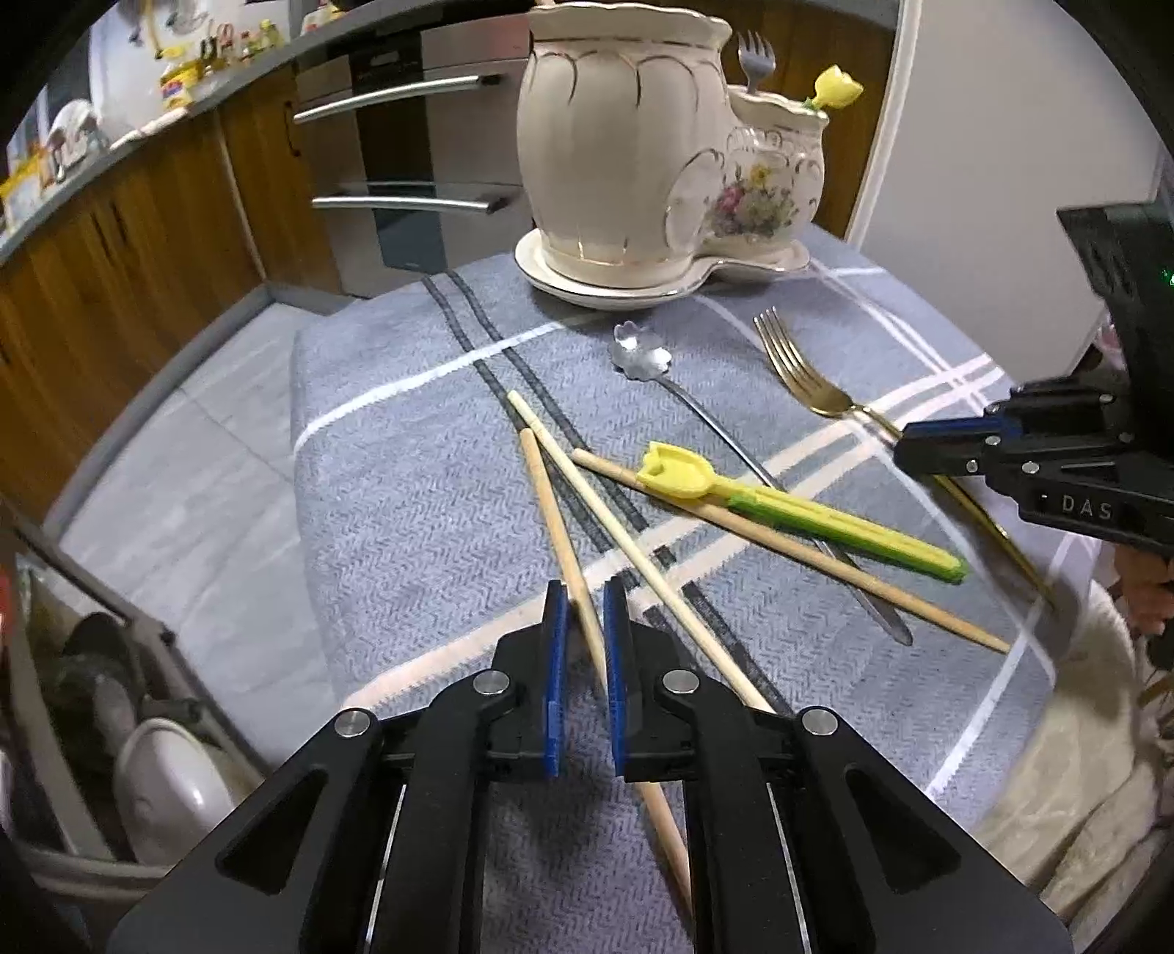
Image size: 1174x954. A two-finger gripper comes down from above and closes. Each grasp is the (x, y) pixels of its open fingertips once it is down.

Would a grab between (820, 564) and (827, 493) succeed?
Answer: Yes

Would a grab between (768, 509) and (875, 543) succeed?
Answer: No

